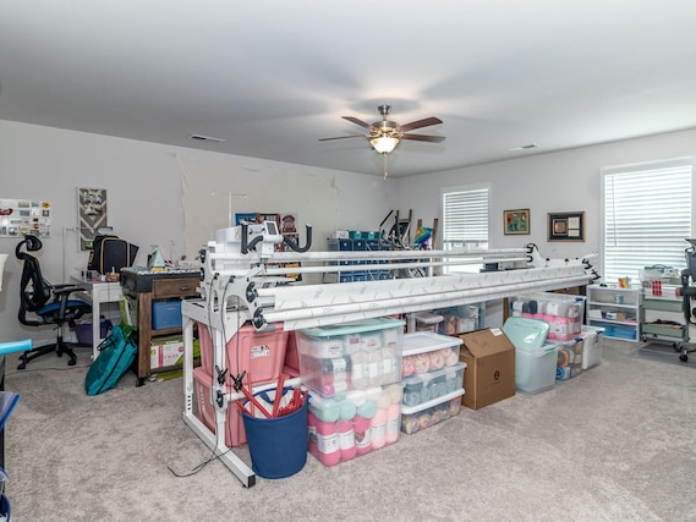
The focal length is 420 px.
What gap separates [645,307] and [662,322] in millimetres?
246

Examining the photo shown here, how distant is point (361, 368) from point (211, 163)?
441 cm

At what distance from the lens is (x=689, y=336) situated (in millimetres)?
4586

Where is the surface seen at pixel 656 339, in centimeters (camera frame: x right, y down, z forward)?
(348, 89, 473)

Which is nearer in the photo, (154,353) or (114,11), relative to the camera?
(114,11)

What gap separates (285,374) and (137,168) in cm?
390

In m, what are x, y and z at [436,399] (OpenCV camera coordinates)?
(0.55, 0.86, 2.62)

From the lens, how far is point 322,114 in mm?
4135

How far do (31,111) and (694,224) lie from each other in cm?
691

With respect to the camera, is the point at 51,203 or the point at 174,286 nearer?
the point at 174,286

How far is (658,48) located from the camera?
2.69 meters

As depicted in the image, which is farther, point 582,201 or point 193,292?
point 582,201

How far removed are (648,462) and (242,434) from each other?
2.19m

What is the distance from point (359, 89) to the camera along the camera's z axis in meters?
3.48

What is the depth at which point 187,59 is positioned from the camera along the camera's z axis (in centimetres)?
292

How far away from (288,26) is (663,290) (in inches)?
184

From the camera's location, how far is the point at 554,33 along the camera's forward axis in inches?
99.7

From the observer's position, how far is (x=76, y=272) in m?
4.79

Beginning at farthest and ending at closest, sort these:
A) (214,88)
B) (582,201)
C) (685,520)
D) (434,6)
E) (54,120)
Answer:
(582,201) > (54,120) > (214,88) > (434,6) > (685,520)

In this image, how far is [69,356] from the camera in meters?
4.15

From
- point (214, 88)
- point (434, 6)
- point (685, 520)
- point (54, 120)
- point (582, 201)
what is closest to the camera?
point (685, 520)

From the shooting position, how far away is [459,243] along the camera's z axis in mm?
7102

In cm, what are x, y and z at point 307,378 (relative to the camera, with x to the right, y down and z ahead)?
(-23, 66, 239)
